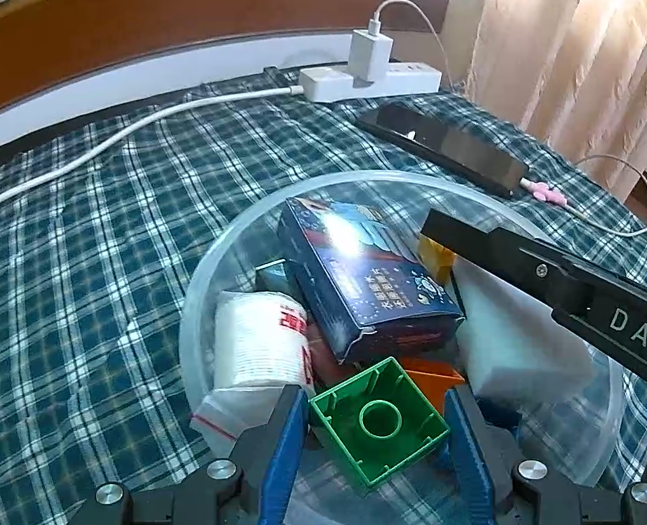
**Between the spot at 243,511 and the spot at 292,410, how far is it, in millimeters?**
About 39 mm.

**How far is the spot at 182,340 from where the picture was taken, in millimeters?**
Looks like 158 mm.

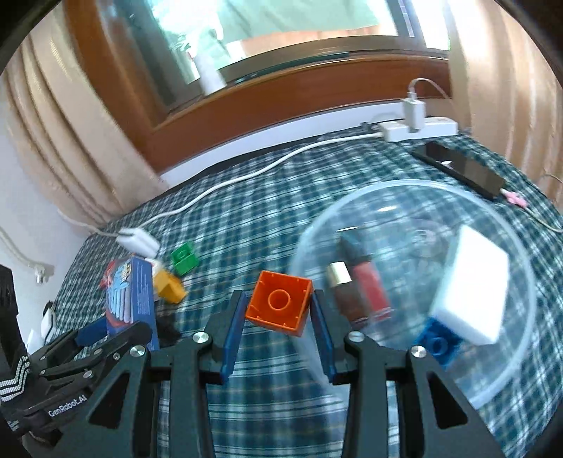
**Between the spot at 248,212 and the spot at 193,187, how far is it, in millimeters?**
About 217 mm.

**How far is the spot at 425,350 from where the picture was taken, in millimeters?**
Looks like 62 mm.

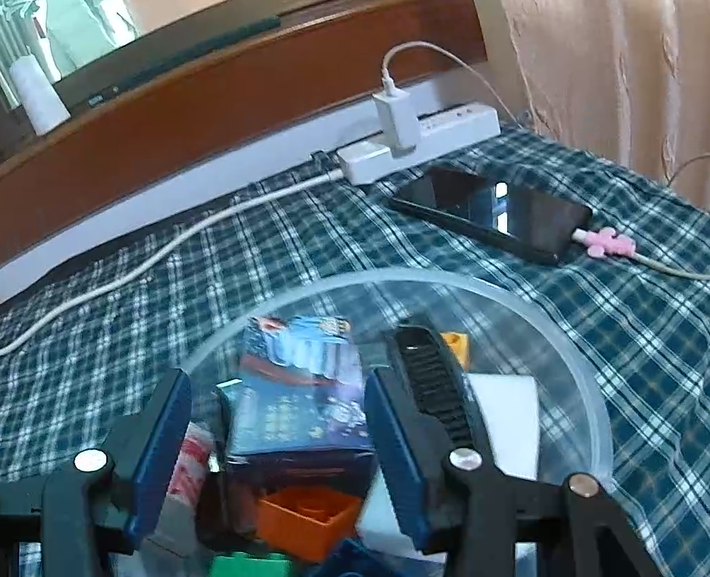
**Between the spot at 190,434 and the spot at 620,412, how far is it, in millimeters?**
About 204 mm.

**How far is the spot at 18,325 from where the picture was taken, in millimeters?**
Looks like 385 mm.

